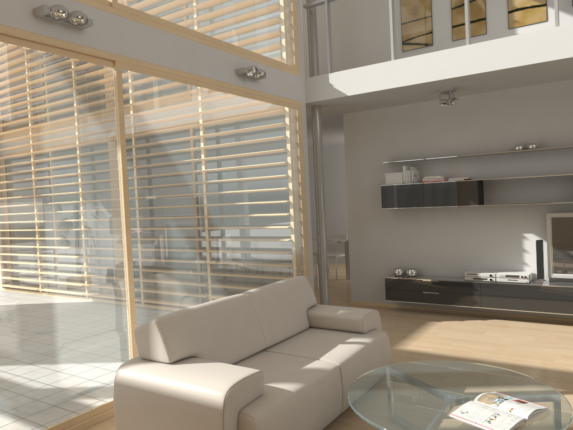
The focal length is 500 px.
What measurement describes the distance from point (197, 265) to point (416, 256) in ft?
10.7

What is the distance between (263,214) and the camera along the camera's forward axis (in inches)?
208

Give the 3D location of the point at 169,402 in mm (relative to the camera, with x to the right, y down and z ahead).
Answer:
(-652, 1046, 2773)

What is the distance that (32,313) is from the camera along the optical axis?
10.5ft

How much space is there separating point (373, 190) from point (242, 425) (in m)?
4.65

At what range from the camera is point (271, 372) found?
3.20 m

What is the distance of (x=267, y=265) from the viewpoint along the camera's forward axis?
17.5ft

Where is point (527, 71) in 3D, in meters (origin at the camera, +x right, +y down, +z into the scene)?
(2.41, -1.44, 4.97)

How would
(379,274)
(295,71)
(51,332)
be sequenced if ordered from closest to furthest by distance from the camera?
(51,332) < (295,71) < (379,274)

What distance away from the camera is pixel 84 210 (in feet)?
11.6

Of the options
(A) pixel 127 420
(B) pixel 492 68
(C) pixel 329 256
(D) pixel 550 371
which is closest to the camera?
(A) pixel 127 420

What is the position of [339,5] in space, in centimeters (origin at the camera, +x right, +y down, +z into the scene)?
(75, -294, 695)

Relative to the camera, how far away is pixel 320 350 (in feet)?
11.9

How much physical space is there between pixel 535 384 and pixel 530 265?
10.4 ft

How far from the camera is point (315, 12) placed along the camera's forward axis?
6.20 metres

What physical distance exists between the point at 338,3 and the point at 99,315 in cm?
541

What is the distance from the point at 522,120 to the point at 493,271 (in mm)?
1795

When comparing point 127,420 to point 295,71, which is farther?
point 295,71

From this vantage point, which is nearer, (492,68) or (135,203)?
(135,203)

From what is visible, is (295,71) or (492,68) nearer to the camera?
(492,68)

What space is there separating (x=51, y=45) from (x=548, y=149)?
16.3 ft

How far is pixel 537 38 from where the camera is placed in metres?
4.65

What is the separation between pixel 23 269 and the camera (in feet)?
10.4
